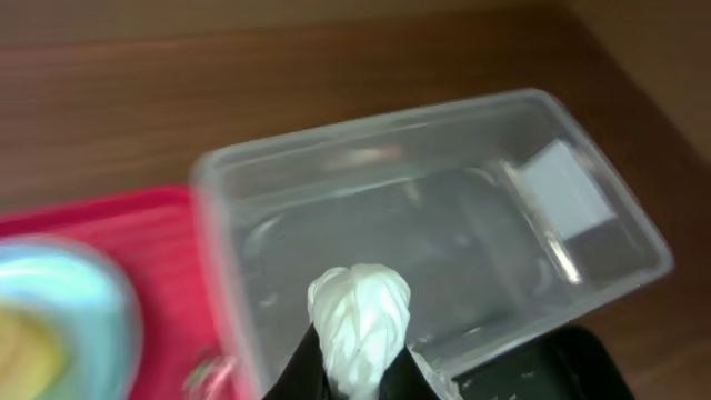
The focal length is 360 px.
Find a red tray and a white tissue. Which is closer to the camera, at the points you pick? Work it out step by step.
Red tray: at (134, 226), depth ≈ 30.9 cm
White tissue: at (359, 296), depth ≈ 8.3 cm
Comparison: 8.3 < 30.9
Answer: white tissue
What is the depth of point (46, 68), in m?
0.370
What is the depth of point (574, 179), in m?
0.328
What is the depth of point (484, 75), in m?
0.499
